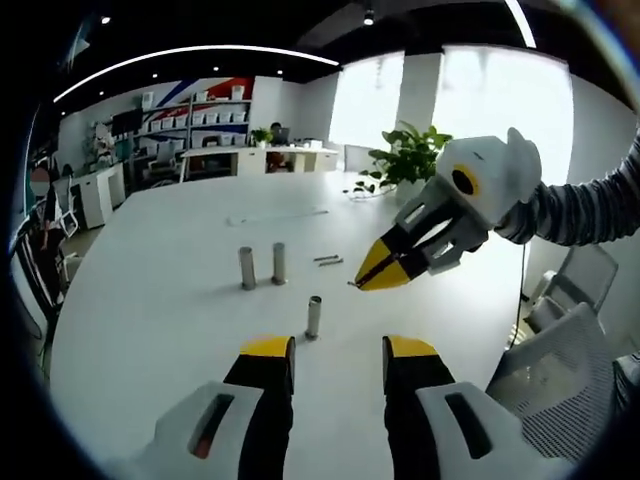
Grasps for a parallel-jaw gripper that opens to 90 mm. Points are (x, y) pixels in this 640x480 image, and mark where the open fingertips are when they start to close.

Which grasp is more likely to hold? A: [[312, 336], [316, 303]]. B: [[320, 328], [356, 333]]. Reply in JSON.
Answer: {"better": "A", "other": "finger_hits_object"}

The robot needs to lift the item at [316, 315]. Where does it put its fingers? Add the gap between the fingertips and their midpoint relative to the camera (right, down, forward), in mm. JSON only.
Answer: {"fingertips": [[295, 315], [331, 321]], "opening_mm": 41, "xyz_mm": [-23, 85, 231]}

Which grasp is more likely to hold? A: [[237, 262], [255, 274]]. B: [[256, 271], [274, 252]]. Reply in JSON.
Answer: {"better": "A", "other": "finger_hits_object"}

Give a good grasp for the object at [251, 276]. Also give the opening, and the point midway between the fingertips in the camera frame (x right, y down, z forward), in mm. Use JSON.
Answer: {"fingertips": [[233, 269], [260, 266]], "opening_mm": 41, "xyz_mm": [-126, 35, 290]}

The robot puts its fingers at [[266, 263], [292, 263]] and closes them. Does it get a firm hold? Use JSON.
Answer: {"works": true}

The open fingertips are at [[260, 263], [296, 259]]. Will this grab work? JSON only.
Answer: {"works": true}

